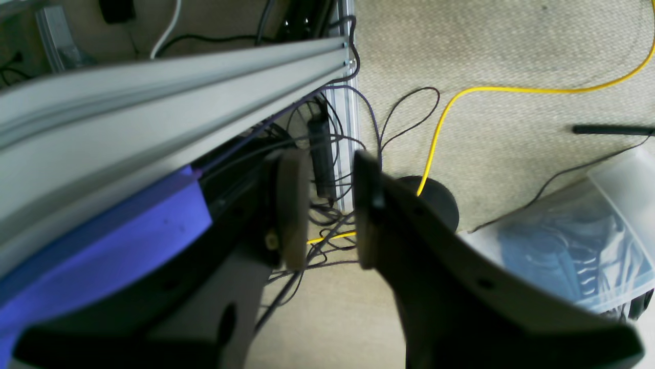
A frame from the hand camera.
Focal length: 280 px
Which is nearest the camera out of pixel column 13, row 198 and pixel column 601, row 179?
pixel column 13, row 198

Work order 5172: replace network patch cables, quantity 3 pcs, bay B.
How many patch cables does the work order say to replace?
3 pcs

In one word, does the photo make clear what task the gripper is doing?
No

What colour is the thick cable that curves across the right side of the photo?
Yellow

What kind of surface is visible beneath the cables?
Beige carpet-like floor

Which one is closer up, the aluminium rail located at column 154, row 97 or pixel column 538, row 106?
the aluminium rail located at column 154, row 97

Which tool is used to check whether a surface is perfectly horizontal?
A spirit level

